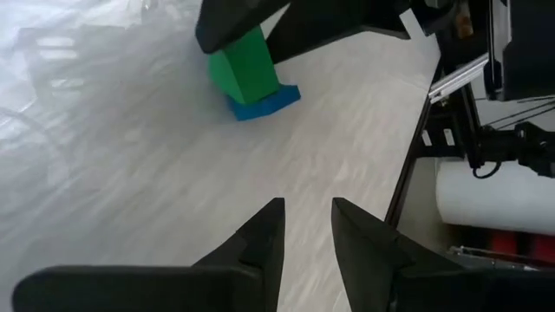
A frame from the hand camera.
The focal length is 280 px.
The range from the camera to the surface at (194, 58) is 15.3 cm.
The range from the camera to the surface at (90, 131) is 11.8 cm.
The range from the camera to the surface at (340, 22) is 13.9 cm.
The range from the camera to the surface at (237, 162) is 17.0 cm.
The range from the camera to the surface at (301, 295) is 20.8 cm.
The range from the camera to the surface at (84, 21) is 11.8 cm.
